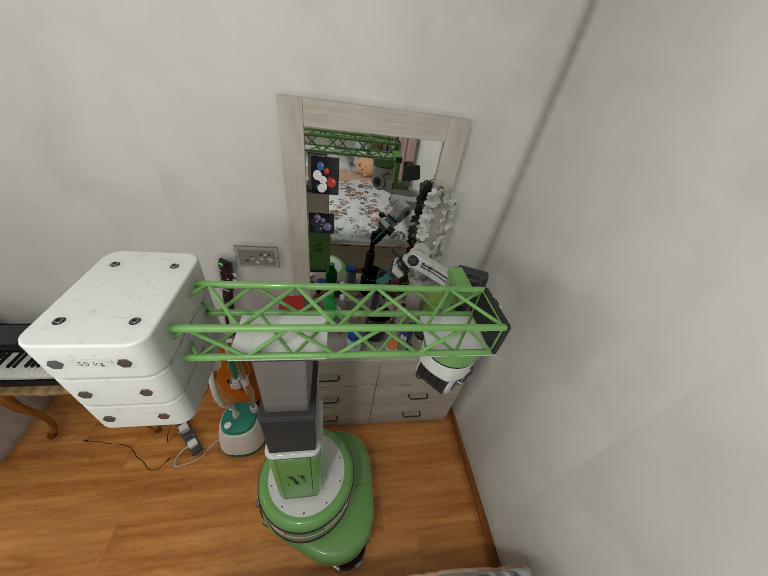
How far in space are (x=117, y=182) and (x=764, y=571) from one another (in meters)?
2.114

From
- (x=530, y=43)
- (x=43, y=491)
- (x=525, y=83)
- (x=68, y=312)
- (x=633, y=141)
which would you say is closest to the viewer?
(x=68, y=312)

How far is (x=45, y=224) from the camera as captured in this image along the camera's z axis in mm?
1216

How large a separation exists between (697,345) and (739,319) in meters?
0.096

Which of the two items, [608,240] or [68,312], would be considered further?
[608,240]

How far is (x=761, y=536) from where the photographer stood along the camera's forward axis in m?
0.562

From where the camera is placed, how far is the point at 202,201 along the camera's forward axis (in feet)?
4.041

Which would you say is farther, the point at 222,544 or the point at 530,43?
the point at 222,544

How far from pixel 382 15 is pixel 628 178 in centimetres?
90.3

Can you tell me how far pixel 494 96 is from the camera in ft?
3.631

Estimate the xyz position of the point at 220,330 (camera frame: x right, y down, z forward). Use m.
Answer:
(-0.302, 0.078, 0.534)

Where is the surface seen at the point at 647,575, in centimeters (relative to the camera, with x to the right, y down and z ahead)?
(69.2, 75.6, 76.0)

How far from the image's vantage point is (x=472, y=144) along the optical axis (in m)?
1.212

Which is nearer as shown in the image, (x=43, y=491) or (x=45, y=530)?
(x=45, y=530)

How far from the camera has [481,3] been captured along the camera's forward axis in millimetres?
931

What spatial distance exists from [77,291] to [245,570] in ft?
5.004

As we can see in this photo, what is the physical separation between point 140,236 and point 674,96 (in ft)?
6.312

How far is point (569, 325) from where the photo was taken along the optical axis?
102.7 centimetres

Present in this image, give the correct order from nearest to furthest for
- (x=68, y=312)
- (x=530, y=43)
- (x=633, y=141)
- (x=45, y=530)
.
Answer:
(x=68, y=312) → (x=633, y=141) → (x=530, y=43) → (x=45, y=530)

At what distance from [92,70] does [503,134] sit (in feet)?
4.774

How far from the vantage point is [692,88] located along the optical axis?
2.252 feet

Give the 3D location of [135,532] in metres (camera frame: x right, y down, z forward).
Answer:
(-1.182, 1.163, 1.377)

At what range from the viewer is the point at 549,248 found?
1130mm
